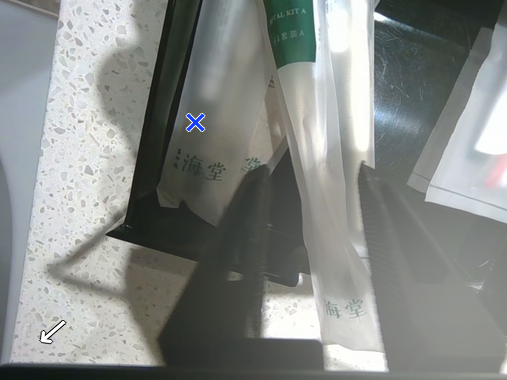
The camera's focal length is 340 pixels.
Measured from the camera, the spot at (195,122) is 16 centimeters away.
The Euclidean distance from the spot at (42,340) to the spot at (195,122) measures 18 centimeters.
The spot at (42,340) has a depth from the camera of 23 centimeters.
